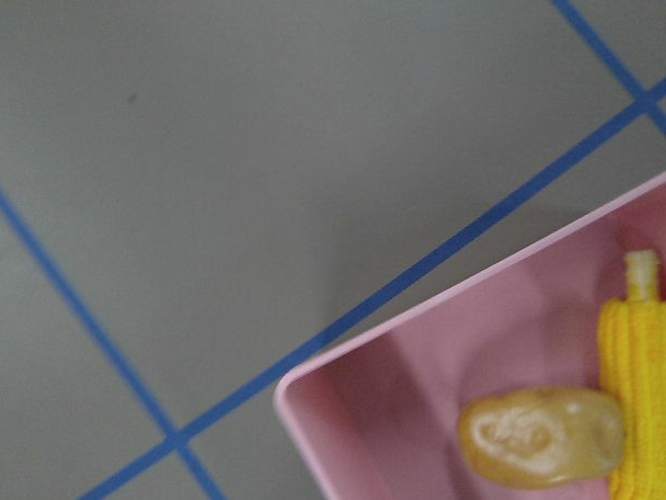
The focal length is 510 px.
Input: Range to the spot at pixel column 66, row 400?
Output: 34.5 centimeters.
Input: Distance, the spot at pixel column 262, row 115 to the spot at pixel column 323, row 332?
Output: 15.2 centimeters.
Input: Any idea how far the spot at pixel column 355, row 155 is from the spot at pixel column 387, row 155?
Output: 2.1 centimeters.
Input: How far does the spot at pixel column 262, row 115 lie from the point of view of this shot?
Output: 34.7 centimeters.
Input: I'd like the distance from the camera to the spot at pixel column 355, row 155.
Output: 34.1 centimeters.
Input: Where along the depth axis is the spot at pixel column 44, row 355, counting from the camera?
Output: 34.8 centimeters.
